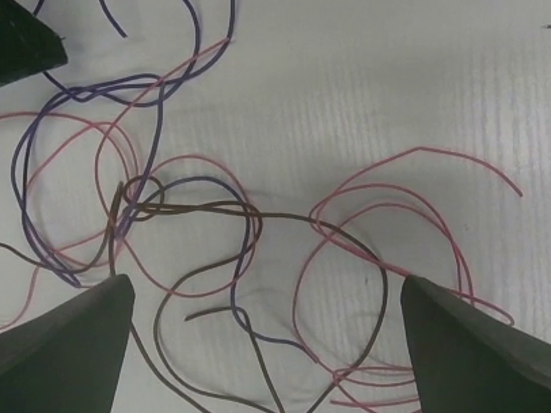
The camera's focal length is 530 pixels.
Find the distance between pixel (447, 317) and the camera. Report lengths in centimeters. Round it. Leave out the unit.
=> 11
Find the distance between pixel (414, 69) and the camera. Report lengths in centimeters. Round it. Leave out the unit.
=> 23
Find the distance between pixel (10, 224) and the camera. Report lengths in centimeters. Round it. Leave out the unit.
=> 29
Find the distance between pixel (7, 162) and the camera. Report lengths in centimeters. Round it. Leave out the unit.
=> 28
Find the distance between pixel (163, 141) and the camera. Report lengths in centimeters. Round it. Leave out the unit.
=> 26
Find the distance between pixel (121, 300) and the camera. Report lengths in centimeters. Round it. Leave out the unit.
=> 14
